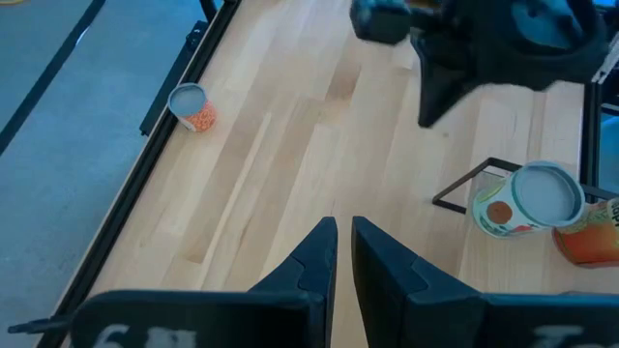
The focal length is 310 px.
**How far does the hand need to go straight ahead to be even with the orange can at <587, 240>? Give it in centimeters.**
Approximately 18.4 cm.

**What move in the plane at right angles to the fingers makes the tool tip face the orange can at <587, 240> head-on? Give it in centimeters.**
27.5 cm to the right / 11.6 cm down.

